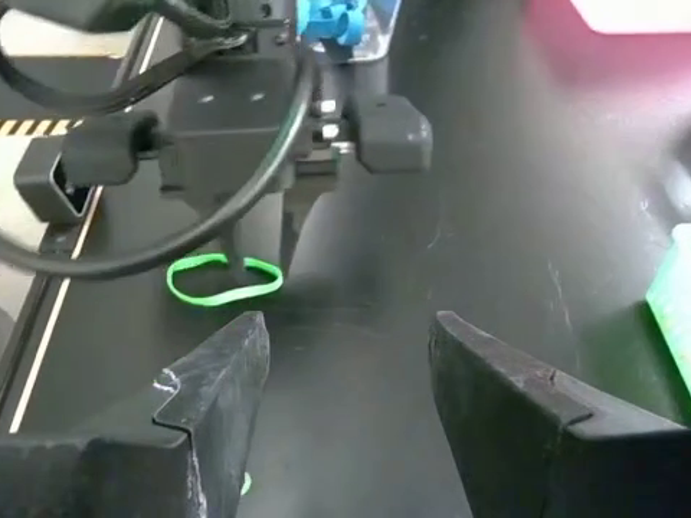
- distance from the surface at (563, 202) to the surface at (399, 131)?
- About 193 millimetres
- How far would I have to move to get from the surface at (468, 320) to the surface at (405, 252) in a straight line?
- About 63 millimetres
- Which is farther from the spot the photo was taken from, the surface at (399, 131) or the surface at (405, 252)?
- The surface at (405, 252)
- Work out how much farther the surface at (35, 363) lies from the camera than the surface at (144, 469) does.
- About 223 millimetres
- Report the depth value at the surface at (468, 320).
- About 302 millimetres
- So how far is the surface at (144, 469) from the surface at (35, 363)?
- About 282 millimetres
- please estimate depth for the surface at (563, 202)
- About 365 millimetres
